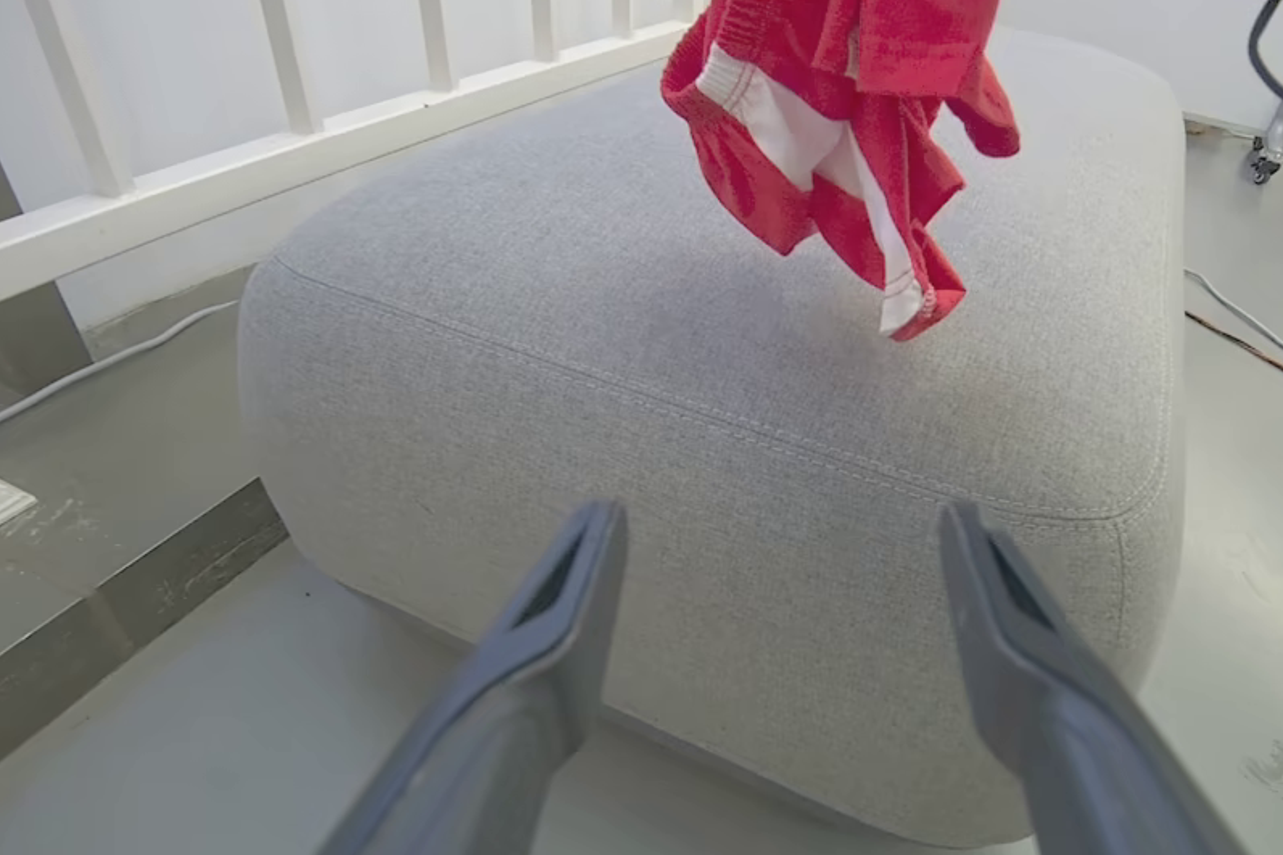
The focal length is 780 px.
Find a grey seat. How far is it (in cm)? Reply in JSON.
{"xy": [691, 380], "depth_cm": 37.0}
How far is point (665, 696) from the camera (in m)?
0.439
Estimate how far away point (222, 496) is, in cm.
61.5
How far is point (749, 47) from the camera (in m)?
0.275
